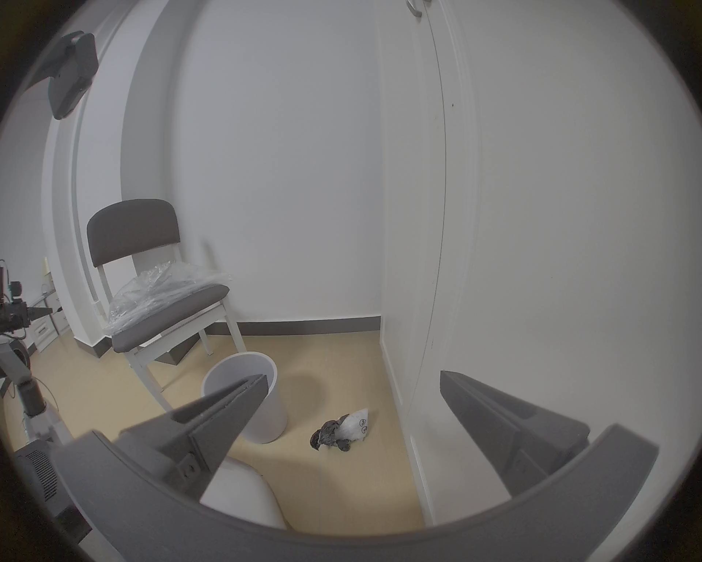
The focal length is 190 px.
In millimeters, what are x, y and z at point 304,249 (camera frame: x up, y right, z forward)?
(150, -214, 839)

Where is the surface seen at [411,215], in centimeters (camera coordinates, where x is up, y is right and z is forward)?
(13.6, 12.1, 36.2)

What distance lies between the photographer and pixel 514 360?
0.129m

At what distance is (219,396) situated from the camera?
59mm

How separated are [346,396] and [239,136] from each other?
117.2 cm

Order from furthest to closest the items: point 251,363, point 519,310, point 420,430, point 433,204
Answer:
1. point 251,363
2. point 420,430
3. point 433,204
4. point 519,310

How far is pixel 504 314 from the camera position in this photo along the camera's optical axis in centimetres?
14.5

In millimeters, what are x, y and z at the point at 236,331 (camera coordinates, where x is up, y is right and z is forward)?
(-179, -419, 610)

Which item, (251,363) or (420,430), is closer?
(420,430)

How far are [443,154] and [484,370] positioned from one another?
273 millimetres

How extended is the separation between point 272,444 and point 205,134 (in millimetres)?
1289

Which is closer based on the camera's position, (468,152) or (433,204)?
(468,152)

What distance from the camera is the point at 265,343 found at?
0.940 m

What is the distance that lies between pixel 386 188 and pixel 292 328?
0.829 metres

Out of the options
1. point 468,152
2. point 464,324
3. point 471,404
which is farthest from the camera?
point 464,324

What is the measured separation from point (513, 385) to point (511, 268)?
4.21 inches

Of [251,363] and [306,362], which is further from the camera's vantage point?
[306,362]

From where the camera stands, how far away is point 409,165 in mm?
331

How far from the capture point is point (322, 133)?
2.140ft

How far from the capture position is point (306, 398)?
0.641m

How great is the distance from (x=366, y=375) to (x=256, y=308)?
0.659 metres

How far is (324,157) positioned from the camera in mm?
693

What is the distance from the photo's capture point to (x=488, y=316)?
0.169m
